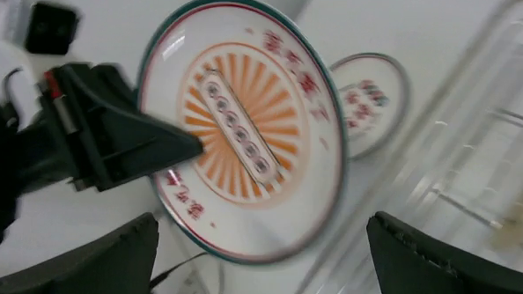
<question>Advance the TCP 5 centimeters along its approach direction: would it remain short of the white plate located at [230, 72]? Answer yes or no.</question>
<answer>yes</answer>
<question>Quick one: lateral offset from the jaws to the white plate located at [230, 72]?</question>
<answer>2.1 centimeters to the left</answer>
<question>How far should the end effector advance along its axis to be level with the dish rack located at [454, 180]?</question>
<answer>16.6 centimeters</answer>
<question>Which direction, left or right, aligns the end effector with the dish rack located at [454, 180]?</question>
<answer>right</answer>
